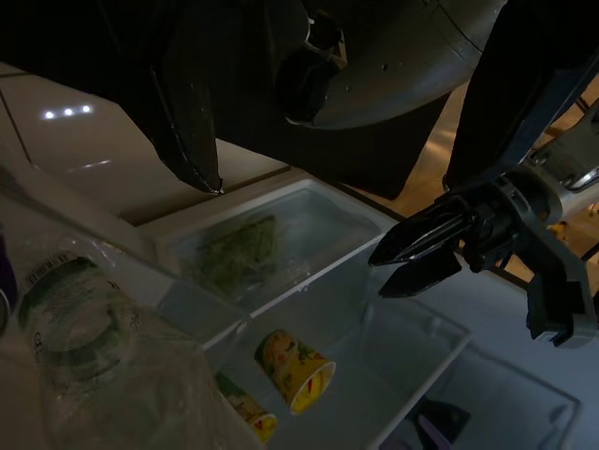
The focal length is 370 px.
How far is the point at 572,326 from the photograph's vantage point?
226 mm

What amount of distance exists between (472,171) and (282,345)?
0.513 meters

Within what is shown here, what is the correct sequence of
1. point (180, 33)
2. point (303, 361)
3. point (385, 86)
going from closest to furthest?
point (180, 33) → point (385, 86) → point (303, 361)

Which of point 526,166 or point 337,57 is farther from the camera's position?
point 337,57

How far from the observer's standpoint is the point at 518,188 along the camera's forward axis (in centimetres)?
27.9

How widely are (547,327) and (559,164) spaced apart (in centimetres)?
12.8

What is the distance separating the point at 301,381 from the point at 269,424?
7.0 centimetres

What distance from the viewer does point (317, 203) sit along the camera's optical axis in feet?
2.655

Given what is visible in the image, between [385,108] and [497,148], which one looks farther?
[385,108]

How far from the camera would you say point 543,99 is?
7.0cm

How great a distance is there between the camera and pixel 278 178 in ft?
2.643

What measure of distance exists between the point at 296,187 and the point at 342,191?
9.9cm

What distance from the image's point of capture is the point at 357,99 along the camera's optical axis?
443mm

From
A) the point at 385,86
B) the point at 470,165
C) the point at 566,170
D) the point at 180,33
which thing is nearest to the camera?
the point at 180,33

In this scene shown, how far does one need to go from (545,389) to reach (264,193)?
1.949 feet

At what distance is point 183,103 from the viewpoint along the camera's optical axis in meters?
0.078

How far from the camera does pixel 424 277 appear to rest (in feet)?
1.029

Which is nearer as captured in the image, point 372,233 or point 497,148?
point 497,148

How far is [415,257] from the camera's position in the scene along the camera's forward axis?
251 millimetres

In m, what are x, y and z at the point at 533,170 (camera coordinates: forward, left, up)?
(0.287, -0.182, 0.048)

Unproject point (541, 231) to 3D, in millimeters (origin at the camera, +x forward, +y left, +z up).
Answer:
(255, -167, 1)

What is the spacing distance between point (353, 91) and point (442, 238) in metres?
0.259

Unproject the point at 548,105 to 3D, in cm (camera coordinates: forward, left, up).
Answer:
(7.1, -4.8, 2.4)
